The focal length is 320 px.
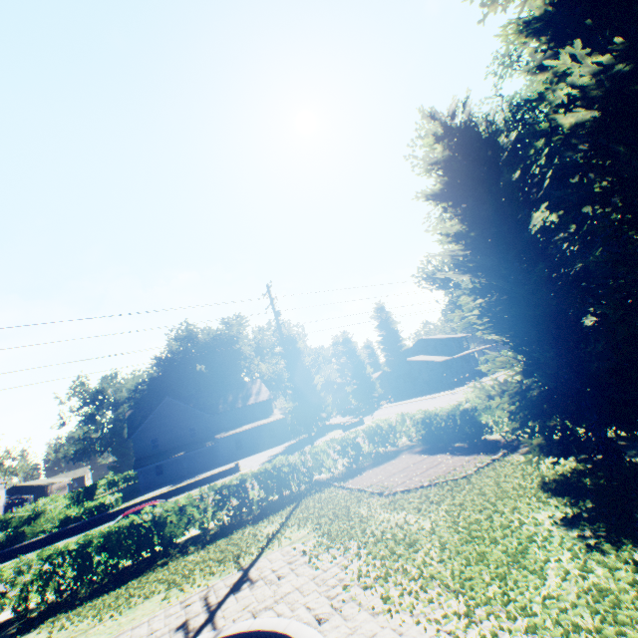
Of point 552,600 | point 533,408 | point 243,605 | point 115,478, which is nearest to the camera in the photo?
point 552,600

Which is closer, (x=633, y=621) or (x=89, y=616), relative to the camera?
(x=633, y=621)

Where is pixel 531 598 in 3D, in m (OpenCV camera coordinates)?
(3.39, 4.45, 5.08)

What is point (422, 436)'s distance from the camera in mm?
17250

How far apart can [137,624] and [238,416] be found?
4364 centimetres

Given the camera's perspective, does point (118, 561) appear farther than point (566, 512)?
Yes

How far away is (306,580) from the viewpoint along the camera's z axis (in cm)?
768

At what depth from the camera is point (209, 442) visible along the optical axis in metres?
44.0

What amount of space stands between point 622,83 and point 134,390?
69381 mm

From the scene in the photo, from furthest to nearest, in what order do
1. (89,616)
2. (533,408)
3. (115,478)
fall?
1. (115,478)
2. (89,616)
3. (533,408)

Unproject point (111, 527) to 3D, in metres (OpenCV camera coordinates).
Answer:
(-8.08, 8.12, 12.40)

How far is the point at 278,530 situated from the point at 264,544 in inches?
38.3

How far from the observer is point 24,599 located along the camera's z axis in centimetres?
1075

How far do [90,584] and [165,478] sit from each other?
120 ft

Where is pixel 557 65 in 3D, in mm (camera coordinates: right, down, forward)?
(4932, -5241, 6590)

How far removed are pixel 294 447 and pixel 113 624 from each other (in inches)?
1131

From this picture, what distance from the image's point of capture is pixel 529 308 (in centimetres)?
902

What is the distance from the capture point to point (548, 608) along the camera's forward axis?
4.77 meters

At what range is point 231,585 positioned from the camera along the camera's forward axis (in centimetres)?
859

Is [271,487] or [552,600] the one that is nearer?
[552,600]

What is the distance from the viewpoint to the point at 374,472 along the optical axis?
15.4m

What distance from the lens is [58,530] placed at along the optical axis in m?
23.3

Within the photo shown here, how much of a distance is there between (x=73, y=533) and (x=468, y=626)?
2987cm
